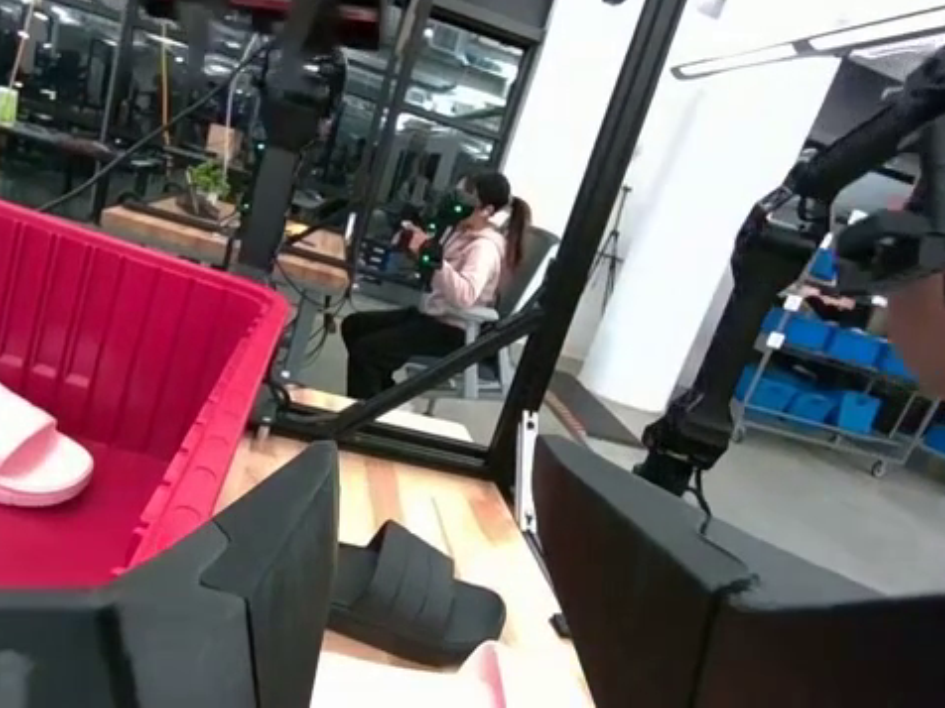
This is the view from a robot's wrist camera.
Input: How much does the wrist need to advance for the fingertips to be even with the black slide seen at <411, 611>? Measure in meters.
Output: 0.296
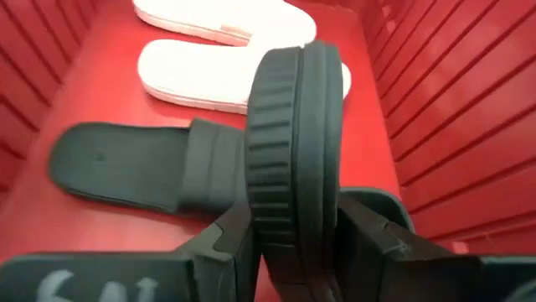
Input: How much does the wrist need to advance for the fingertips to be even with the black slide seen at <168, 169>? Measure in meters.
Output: 0.134
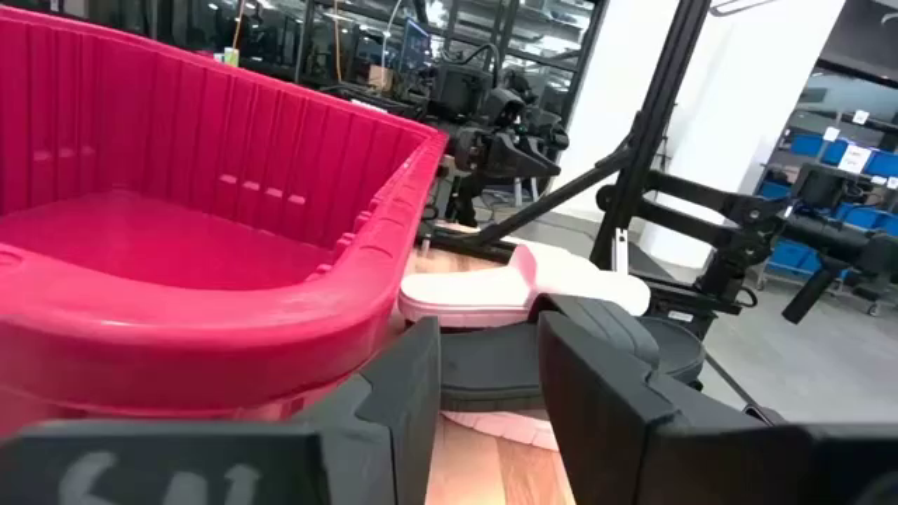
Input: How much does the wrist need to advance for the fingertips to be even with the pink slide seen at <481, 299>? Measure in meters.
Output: 0.310
